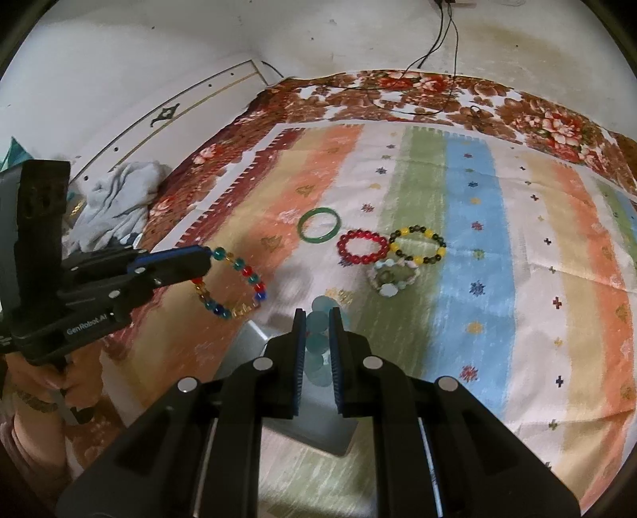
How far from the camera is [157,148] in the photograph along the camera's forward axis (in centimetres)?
68.3

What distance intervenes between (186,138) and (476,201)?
0.959 m

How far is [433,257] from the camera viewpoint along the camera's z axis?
318mm

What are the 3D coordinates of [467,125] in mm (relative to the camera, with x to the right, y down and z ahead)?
(430, -383, 535)

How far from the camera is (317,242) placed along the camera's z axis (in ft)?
1.253

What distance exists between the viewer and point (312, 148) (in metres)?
0.580

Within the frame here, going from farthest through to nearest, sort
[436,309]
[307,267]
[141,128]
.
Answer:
[141,128]
[307,267]
[436,309]

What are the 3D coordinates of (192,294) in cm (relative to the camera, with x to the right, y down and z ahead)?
(-20.8, 6.0, 36.1)

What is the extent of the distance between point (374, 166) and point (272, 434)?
49.7 centimetres

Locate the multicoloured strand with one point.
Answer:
(231, 284)

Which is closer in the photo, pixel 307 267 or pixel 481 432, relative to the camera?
pixel 481 432

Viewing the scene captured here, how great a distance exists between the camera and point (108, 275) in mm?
130

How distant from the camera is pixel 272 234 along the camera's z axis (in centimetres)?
41.2

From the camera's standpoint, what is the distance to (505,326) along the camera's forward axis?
23.0 centimetres

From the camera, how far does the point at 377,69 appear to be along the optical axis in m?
0.803

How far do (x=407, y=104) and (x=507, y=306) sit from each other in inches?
27.67

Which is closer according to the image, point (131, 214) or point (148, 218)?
point (131, 214)

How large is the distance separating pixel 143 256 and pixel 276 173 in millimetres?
447
